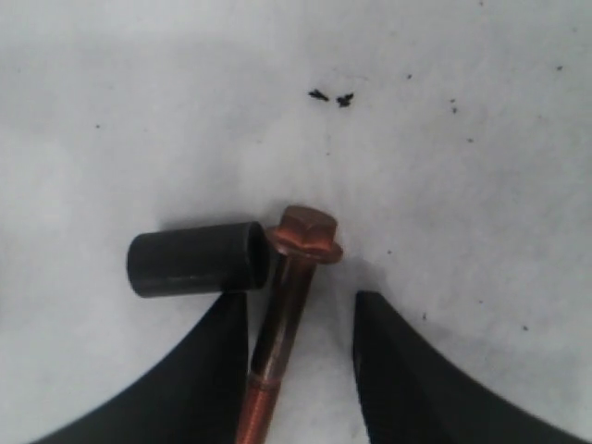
What distance is the bolt at x=278, y=324 from the camera at?
A. 0.184m
B. 0.111m
B.

What distance is point x=207, y=96 from the camera at?
A. 0.121m
B. 0.057m
C. 0.039m
D. 0.083m
A.

What distance is point x=510, y=313 from the camera at?
A. 0.065m
B. 0.111m
B.

What distance is point x=315, y=426 from the camera at?
A. 0.259m
B. 0.550m
C. 1.168m
D. 0.122m
D.

What distance is point x=418, y=419 from the camera at?
A. 0.140m
B. 0.293m
C. 0.066m
C.

What distance is point x=211, y=334 from the camera at?
A. 0.092m
B. 0.363m
C. 0.183m
D. 0.719m
A.

How far would I have to move to get from the bolt at x=278, y=324 to point x=315, y=426 in a straight line?
A. 0.020m
B. 0.057m
C. 0.011m
D. 0.033m
D.

Between point x=211, y=334 and point x=378, y=34, how far is it?
A. 0.123m
B. 0.033m
C. 0.080m
D. 0.051m
C.

